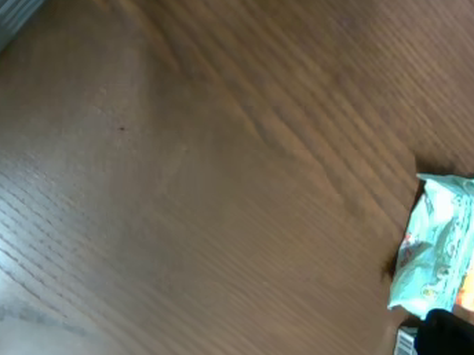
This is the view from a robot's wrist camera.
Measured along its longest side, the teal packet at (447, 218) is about 10.9 centimetres.
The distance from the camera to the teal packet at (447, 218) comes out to 33.0 centimetres.
